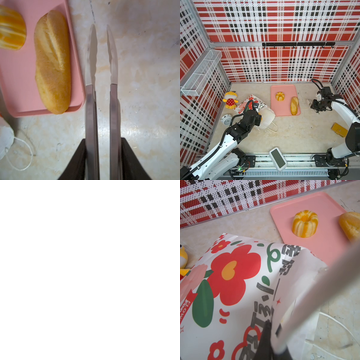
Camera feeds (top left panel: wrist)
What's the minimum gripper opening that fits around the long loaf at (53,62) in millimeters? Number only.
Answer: 63
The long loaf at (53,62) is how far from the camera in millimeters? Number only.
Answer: 183
